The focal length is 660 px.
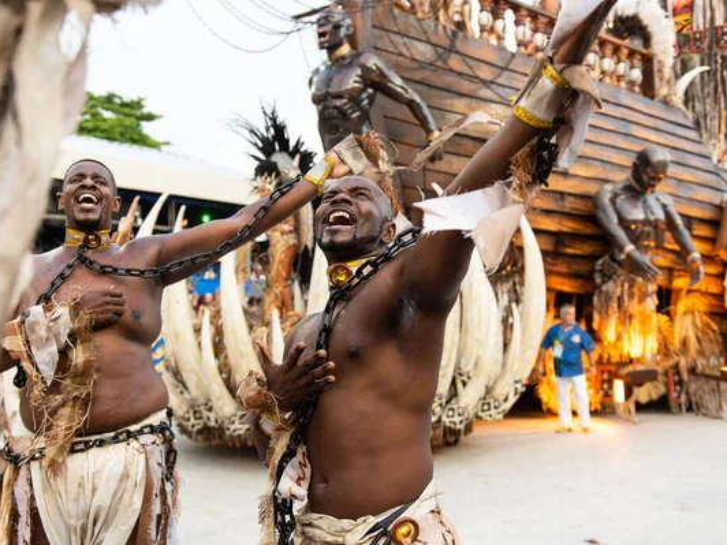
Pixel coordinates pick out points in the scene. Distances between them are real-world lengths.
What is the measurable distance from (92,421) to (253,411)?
71 cm

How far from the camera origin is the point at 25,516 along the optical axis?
220 cm

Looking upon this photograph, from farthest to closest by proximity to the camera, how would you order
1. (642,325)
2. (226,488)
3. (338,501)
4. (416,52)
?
(642,325), (416,52), (226,488), (338,501)

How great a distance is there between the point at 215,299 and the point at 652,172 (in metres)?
5.27

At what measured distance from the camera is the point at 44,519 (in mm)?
2201

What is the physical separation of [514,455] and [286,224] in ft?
10.1

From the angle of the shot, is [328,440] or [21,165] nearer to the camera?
[21,165]

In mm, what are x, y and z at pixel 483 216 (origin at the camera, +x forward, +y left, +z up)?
(1289, -234, 110)

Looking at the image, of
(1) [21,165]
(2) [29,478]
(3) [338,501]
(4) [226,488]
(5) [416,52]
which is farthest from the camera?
(5) [416,52]

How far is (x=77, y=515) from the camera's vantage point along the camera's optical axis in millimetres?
2219

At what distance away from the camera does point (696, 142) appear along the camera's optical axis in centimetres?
996

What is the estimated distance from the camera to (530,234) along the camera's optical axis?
5917mm

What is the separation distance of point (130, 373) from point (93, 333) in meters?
0.19

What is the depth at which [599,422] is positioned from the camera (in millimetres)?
8030

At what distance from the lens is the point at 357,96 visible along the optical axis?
5687 millimetres

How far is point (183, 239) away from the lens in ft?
7.97

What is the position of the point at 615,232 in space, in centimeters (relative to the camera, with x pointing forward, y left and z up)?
(774, -296, 47)

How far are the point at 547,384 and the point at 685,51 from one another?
9.27 metres

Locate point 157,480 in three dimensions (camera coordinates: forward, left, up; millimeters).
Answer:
(2375, 742, -749)

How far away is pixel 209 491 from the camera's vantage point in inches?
197

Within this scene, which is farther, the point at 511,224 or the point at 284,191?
the point at 284,191

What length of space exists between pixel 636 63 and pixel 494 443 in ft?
19.8

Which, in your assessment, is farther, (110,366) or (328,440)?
(110,366)
